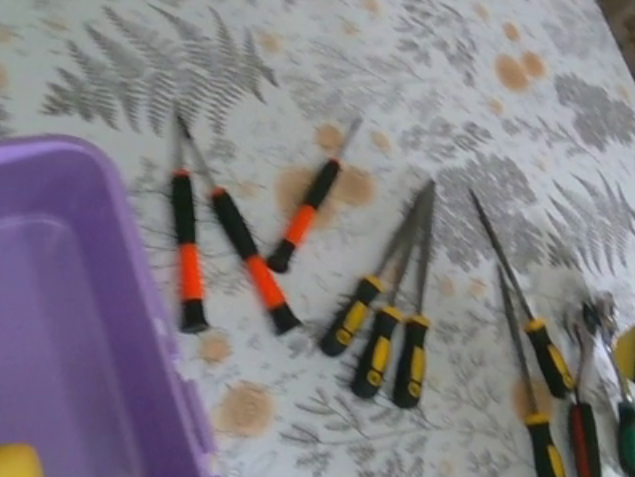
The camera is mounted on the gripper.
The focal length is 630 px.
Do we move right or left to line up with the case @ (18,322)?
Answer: Left.
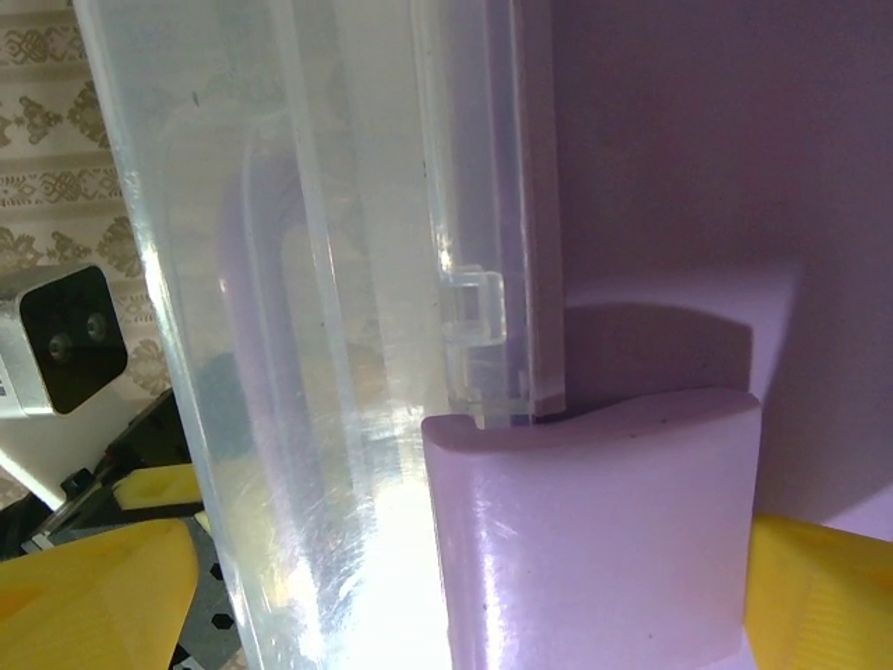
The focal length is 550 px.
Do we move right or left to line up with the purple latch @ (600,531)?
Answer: Right.
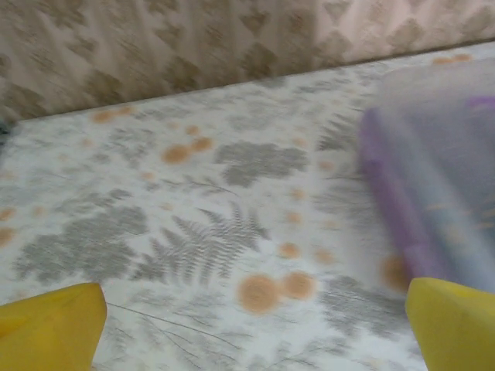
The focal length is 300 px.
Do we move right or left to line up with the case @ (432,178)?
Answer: Right.
